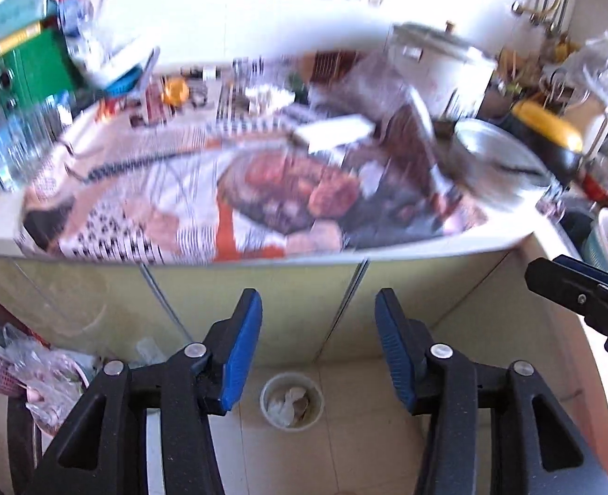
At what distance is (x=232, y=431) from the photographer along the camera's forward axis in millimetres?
773

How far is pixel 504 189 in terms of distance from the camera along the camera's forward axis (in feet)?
1.280

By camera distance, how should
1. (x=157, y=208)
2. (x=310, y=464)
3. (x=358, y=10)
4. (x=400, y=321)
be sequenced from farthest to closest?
(x=310, y=464) → (x=358, y=10) → (x=157, y=208) → (x=400, y=321)

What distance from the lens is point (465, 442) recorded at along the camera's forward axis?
43 millimetres

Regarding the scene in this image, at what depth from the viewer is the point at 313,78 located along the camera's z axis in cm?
65.3

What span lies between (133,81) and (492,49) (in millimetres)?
1031

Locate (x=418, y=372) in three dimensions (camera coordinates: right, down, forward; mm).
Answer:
(30, 34, 67)

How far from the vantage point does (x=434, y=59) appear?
0.413 meters

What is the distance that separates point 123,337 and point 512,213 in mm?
943

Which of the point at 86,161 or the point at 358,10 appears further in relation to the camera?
the point at 358,10

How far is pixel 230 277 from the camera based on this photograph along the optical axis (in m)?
0.434

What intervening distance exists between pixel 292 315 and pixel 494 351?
0.457 meters

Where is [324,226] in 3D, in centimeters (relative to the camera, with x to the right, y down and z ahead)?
(2.5, -2.6, 35.3)

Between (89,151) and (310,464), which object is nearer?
(89,151)

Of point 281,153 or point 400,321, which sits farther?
point 281,153

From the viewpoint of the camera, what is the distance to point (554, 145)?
1.384 feet

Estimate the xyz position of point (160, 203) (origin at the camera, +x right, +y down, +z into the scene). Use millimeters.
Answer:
(-190, -55, 345)

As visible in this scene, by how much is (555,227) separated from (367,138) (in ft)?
1.405

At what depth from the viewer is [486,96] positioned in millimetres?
599

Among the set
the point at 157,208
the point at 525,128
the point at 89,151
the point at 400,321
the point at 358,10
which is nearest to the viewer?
the point at 400,321

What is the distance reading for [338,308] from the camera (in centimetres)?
57.2

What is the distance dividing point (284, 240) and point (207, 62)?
590 millimetres

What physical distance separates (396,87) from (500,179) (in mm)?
273
